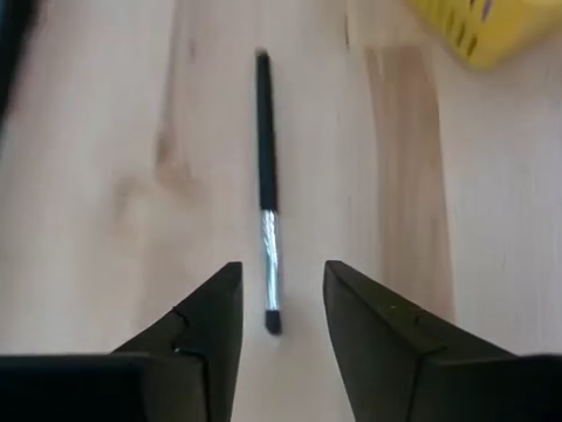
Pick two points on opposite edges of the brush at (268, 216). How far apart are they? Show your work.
Real size ≈ 13.4 cm
Endpoints: (261, 50), (274, 334)
Apparent size = √((274 - 261)² + (334 - 50)²) = 284 px
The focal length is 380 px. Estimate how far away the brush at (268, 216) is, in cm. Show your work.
Distance from the camera = focal length · real size / apparent size = 380 · 13.4 / 284 = 17.9 cm
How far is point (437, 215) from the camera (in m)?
0.15
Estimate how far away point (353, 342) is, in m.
0.08
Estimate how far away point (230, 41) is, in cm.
19.8
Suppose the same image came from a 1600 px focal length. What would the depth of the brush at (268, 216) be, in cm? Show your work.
Distance from the camera = focal length · real size / apparent size = 1600 · 13.4 / 284 = 75.5 cm
